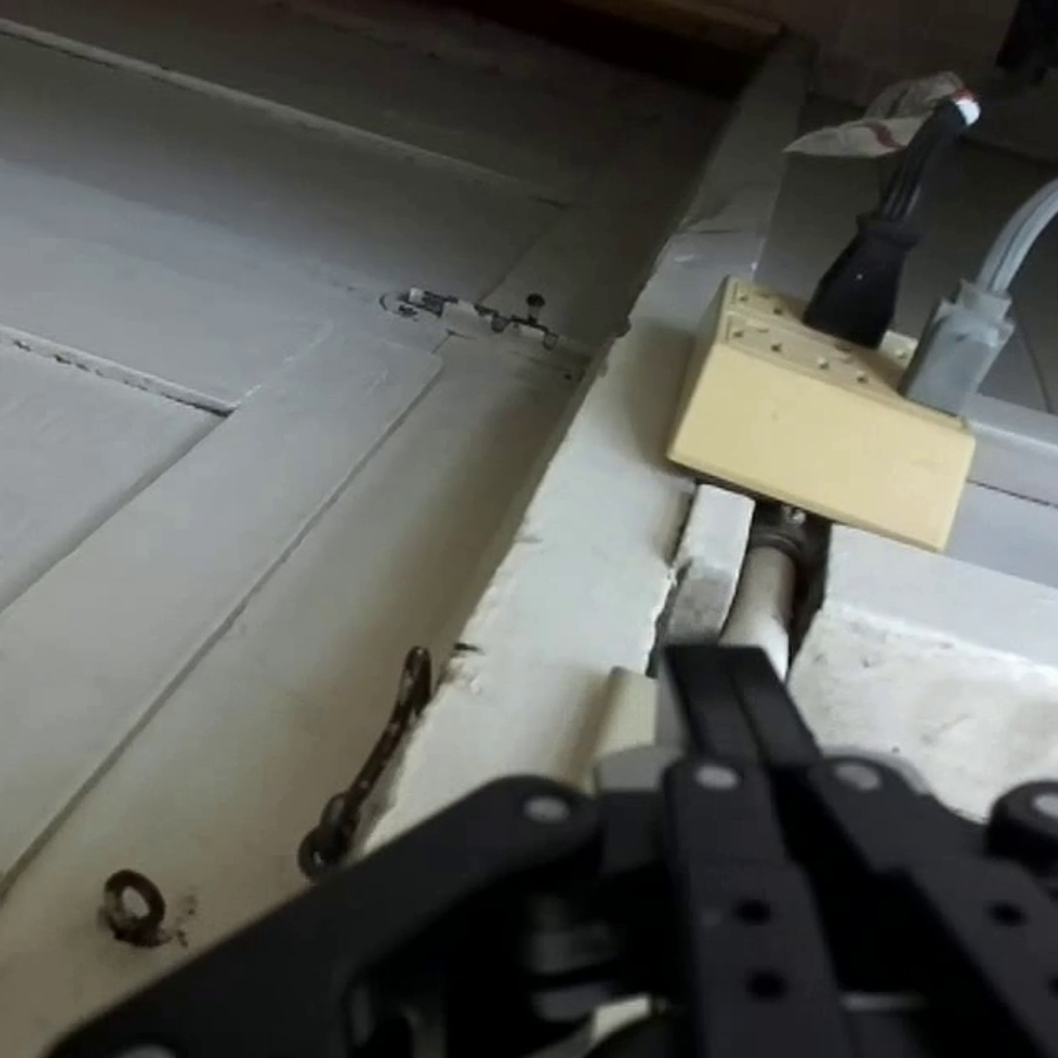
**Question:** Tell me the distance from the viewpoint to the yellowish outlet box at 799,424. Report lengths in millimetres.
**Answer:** Close to 360 mm.

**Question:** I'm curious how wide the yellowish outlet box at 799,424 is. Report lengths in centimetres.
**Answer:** Maybe 8.8 cm.

